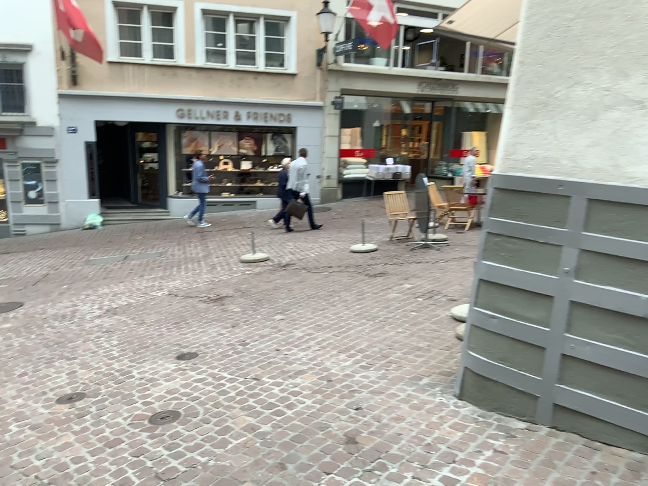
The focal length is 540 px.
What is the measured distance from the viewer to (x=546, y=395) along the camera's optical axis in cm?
286

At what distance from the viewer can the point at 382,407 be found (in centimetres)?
341

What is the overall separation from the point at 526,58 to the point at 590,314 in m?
1.41

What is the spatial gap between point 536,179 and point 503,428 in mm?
1380

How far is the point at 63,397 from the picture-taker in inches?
155

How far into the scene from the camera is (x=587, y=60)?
8.89 feet

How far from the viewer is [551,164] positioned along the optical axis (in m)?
2.86

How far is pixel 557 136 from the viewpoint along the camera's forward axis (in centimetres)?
283

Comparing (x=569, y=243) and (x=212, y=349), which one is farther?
(x=212, y=349)

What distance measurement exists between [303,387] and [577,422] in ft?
5.82

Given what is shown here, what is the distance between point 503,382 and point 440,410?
47 cm

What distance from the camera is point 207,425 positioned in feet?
10.8

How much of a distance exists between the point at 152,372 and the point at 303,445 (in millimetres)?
1802

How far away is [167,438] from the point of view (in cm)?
317

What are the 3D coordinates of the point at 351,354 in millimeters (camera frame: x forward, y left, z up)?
(4465, -275, -921)

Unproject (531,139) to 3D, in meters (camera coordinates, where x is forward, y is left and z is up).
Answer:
(2.94, -1.16, 0.57)

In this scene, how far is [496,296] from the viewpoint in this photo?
311 cm

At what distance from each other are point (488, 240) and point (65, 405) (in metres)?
3.08

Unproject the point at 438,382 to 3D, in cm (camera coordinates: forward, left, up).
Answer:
(378, -84, -98)
